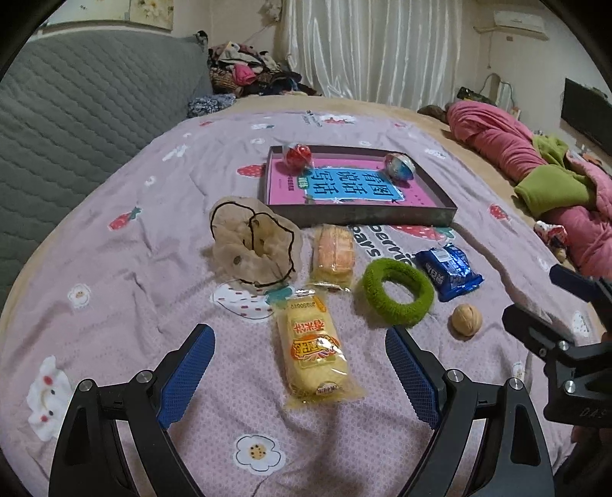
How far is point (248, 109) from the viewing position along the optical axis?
93.6cm

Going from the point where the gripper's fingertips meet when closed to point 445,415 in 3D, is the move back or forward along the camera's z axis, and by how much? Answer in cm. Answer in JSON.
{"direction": "back", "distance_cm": 7.9}

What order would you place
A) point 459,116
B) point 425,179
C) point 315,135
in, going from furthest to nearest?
point 459,116 > point 315,135 > point 425,179

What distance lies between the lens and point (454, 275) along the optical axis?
0.217m

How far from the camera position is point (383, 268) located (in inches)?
8.89

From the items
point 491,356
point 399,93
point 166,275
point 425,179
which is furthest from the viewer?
point 399,93

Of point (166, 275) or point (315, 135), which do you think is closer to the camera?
point (166, 275)

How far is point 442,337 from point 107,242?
43.0 cm

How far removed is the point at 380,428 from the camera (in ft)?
0.434

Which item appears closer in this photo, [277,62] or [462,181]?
[462,181]

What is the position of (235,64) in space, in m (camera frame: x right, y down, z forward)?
(-0.509, -1.506, 1.281)

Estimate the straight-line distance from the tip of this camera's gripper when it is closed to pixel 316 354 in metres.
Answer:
0.042

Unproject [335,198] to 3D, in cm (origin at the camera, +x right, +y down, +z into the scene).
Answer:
(5.2, -9.9, 36.0)

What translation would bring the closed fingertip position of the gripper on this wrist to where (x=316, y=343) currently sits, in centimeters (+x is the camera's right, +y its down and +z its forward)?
(1.0, 2.4, 3.3)

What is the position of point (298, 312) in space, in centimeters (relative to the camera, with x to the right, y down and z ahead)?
(-0.3, 4.0, 18.4)

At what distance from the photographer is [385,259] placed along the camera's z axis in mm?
233

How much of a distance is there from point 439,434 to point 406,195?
16.02 inches

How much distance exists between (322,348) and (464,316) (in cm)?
13.8

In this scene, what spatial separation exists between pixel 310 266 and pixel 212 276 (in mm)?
105

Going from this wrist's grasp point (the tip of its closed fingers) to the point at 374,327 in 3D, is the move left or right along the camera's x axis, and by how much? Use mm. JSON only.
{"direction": "right", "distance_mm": 65}

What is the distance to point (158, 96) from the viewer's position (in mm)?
673

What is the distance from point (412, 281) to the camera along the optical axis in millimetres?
227

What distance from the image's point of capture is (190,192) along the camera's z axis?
362 millimetres

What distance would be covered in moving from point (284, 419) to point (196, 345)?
94 millimetres

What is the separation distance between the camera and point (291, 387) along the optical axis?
0.154 metres

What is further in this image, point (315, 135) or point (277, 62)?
point (277, 62)

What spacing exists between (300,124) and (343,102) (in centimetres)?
78.5
